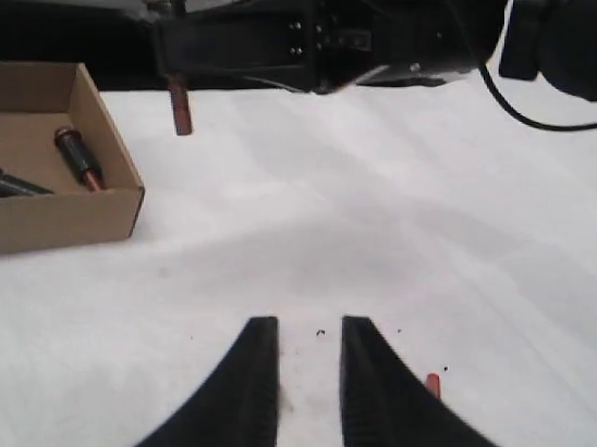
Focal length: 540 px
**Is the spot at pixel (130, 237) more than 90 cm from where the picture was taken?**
nope

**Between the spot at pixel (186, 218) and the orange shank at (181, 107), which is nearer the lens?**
the orange shank at (181, 107)

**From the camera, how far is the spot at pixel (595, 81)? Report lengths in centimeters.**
~29.3 cm

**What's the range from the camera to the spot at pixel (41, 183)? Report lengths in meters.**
~0.391 m

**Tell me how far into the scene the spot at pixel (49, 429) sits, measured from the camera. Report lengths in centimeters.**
~27.9 cm

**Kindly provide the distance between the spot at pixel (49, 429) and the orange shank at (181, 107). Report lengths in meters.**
~0.178 m

